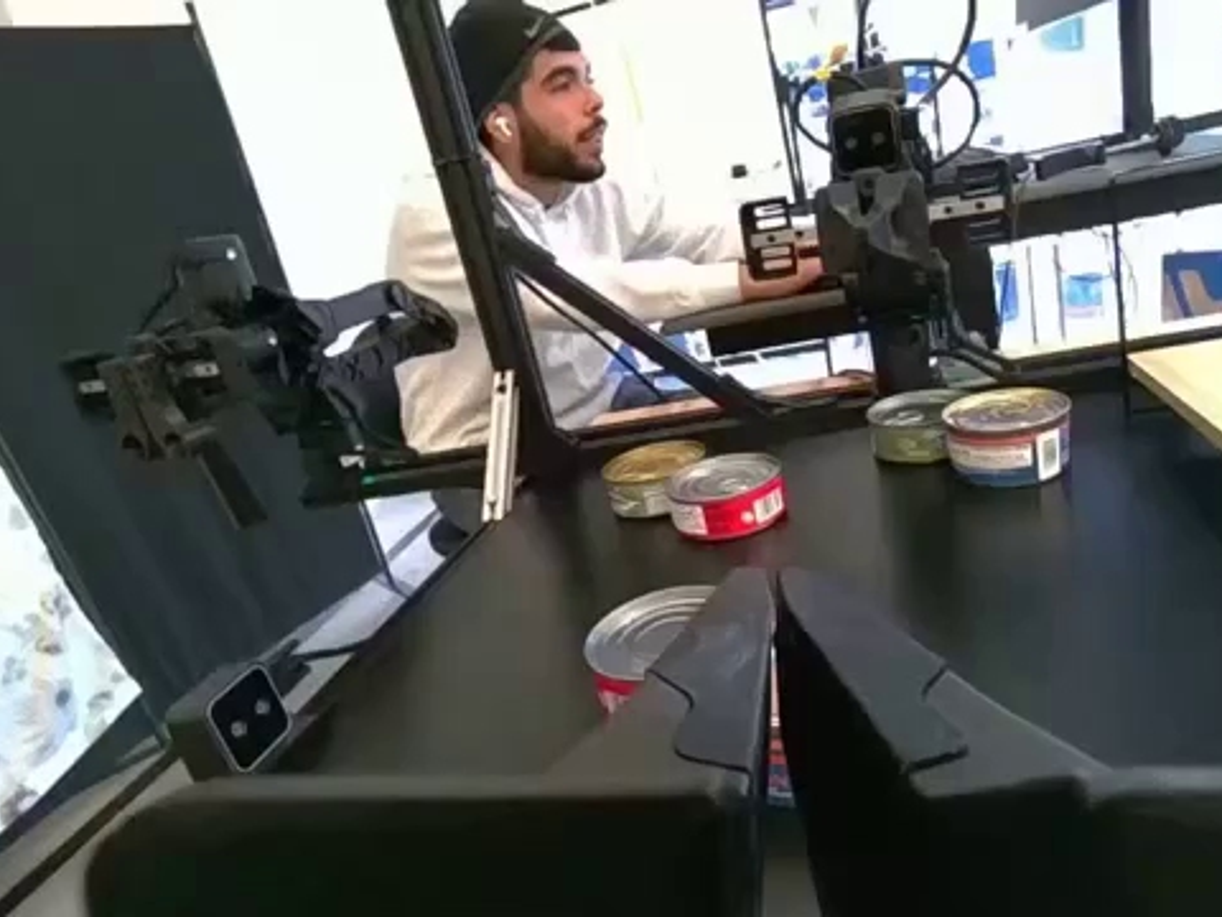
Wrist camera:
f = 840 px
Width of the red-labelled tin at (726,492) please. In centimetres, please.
roughly 7.7 centimetres
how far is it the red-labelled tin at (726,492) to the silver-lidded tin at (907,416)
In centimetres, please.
Looks like 16.8 centimetres.
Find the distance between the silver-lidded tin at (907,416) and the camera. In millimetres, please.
Roughly 639 millimetres from the viewpoint.
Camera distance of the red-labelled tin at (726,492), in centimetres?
It's 56.7 centimetres away.
